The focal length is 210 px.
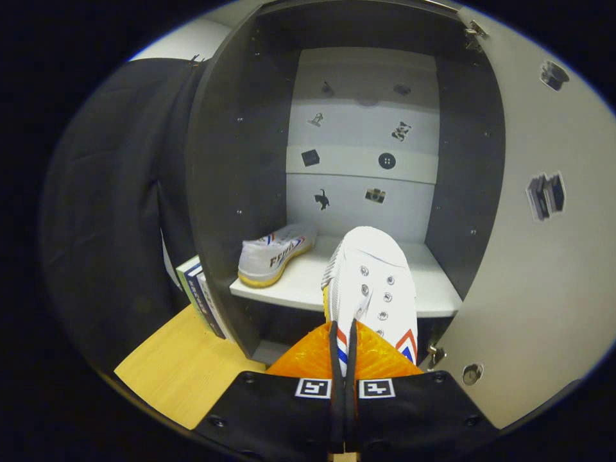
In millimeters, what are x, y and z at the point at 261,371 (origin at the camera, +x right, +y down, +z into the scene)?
(-138, 391, 404)

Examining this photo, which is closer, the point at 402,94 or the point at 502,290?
the point at 502,290

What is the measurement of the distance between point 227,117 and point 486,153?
356mm

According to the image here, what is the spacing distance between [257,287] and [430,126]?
500mm

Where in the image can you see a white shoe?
(370, 288)

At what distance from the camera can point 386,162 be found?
0.408m

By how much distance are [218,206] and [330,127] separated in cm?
31.3

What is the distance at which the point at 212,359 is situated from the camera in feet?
1.385

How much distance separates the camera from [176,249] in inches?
31.83

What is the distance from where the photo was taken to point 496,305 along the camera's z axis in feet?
0.472

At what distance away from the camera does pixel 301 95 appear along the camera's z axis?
1.307 ft

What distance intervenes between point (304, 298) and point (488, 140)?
1.177 ft

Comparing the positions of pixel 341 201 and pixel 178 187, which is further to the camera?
pixel 178 187

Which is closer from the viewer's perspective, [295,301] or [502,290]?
[502,290]

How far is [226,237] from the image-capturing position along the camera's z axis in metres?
0.295

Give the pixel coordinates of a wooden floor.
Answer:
[181, 373]

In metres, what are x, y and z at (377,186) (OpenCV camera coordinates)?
(0.149, -0.114, 0.434)

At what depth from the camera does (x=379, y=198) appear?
0.443 m

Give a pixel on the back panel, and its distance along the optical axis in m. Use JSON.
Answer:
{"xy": [362, 160], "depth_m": 0.422}

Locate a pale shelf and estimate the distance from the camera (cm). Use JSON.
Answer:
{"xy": [303, 283], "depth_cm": 32.0}

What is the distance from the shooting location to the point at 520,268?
0.389ft

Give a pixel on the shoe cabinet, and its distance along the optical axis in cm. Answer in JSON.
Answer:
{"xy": [233, 192], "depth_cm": 30.0}

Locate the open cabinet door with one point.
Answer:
(547, 256)
